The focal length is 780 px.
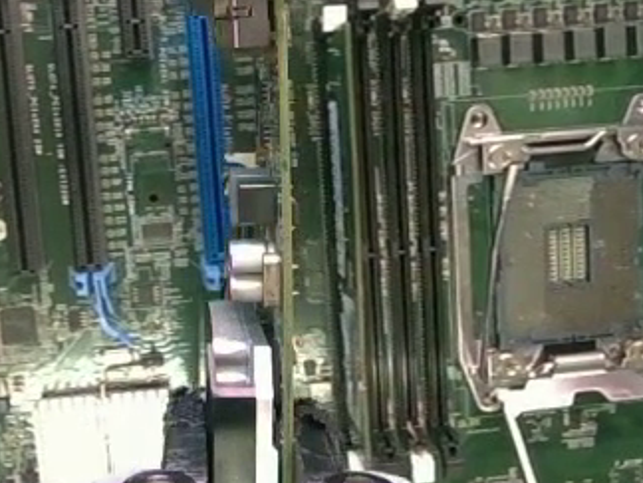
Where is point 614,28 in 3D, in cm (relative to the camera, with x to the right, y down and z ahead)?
(9.2, -6.8, 25.8)

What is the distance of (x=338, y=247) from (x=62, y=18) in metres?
0.11

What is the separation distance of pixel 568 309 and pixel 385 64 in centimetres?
10.3

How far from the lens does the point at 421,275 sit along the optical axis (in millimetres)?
265

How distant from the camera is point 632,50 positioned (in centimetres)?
26.3

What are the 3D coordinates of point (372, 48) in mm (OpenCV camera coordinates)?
(16, -61, 248)

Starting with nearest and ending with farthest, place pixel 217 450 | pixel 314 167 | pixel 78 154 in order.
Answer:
pixel 217 450, pixel 78 154, pixel 314 167

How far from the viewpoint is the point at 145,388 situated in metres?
0.26

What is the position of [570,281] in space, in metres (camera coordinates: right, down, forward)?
(0.082, 0.013, 0.276)

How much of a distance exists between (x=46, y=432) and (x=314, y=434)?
14.2 centimetres

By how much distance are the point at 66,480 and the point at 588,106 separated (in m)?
0.21

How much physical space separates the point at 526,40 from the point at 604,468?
15.1 centimetres

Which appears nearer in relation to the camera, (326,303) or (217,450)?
(217,450)

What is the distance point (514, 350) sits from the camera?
27.4 cm

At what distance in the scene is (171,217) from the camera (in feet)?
0.81

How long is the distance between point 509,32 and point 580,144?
1.74 inches

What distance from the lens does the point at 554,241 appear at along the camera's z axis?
27.2 cm

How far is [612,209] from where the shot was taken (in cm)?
27.4

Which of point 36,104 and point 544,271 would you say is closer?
point 36,104

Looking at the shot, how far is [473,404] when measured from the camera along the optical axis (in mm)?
278

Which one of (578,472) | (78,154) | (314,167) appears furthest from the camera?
(578,472)

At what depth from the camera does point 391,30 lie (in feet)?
0.79
